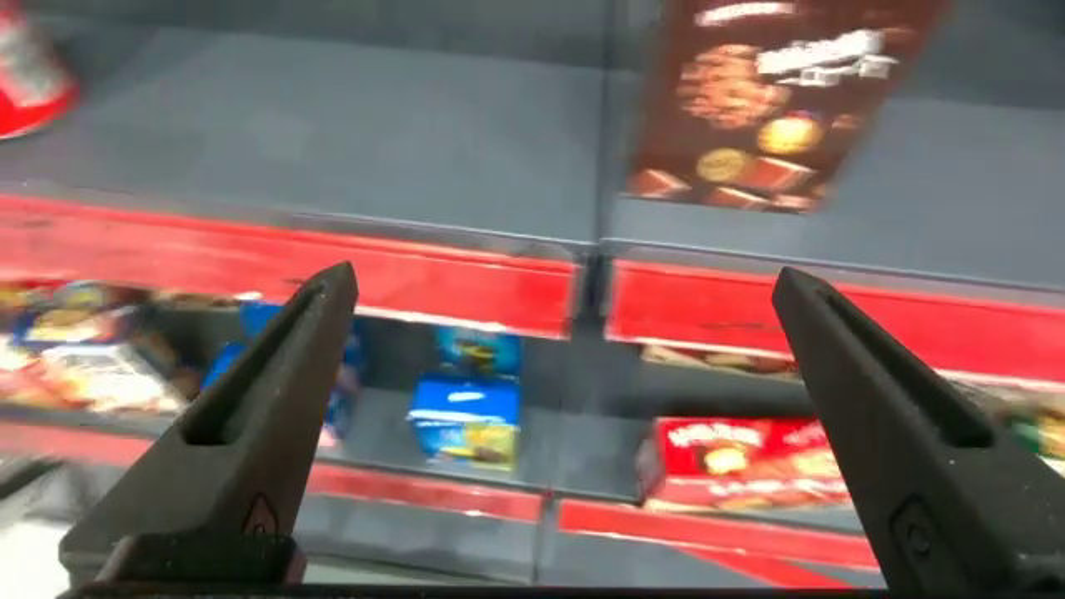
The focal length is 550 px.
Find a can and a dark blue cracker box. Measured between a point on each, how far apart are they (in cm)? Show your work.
Can: pixel (39, 90), depth ≈ 27.3 cm
Dark blue cracker box: pixel (463, 413), depth ≈ 47.7 cm
Gap in the image plane ≈ 27.9 cm
Depth gap = 47.7 − 27.3 = 20.4 cm
Straight-line distance = √(gap in the image plane² + depth gap²) = √(27.9² + 20.4²) = 34.6 cm
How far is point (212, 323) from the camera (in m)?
0.653
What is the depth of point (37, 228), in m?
0.260
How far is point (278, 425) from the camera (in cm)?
8.3
